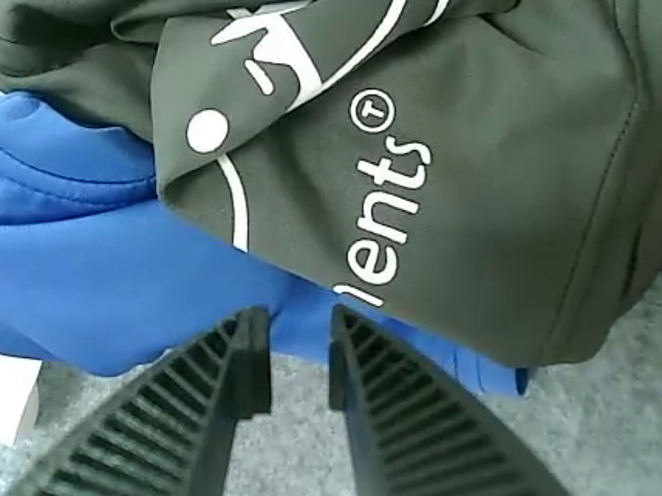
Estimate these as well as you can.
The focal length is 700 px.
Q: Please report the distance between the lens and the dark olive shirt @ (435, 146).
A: 19.1 centimeters.
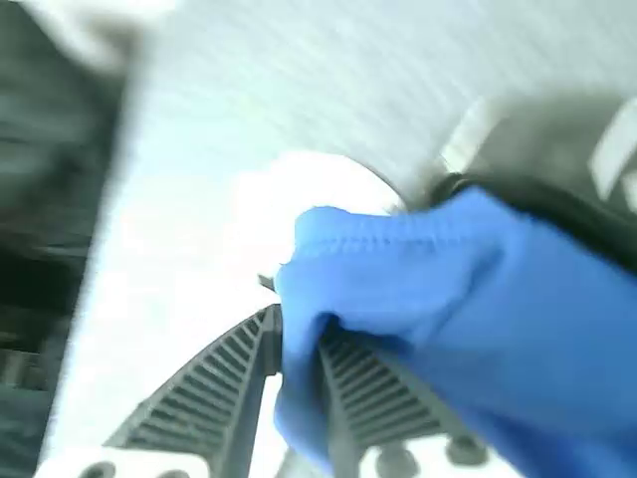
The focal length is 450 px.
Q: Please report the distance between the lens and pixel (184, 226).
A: 42.4 centimeters.
